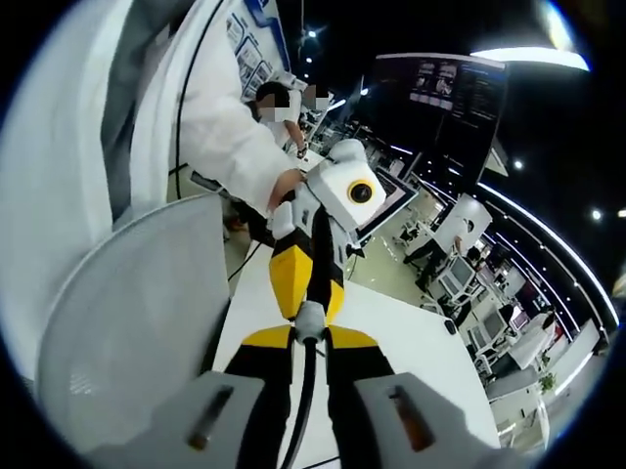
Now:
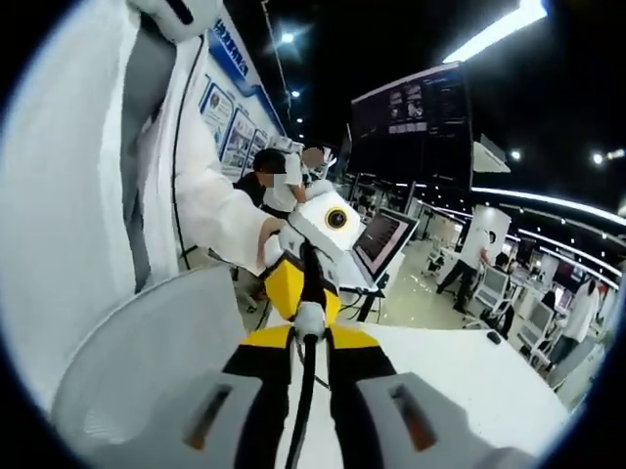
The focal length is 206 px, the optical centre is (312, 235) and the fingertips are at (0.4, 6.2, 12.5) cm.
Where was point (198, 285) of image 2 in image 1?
[186, 219]
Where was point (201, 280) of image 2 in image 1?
[190, 213]
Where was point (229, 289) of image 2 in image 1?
[217, 225]
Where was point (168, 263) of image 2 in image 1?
[155, 191]
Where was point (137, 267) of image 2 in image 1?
[113, 196]
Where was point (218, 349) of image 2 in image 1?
[200, 291]
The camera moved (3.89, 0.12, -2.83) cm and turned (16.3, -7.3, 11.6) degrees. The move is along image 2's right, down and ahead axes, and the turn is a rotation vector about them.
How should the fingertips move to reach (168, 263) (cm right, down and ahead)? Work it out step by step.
Match in image 1: (155, 191)
Lens distortion: too large to triangulate
Depth ≈ 23.7 cm
Right of the camera ≈ -20.2 cm
Down from the camera ≈ 3.9 cm
Offset = (right, down, depth) - fingertips = (-20.2, 3.9, 23.7) - (0.4, 6.2, 12.5) = (-20.6, -2.3, 11.2) cm
Between the fingers? no
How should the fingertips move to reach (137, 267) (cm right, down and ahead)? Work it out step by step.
Match in image 1: (113, 196)
Lens distortion: too large to triangulate
Depth ≈ 18.4 cm
Right of the camera ≈ -21.7 cm
Down from the camera ≈ 3.9 cm
Offset = (right, down, depth) - fingertips = (-21.7, 3.9, 18.4) - (0.4, 6.2, 12.5) = (-22.1, -2.3, 5.9) cm
Between the fingers? no
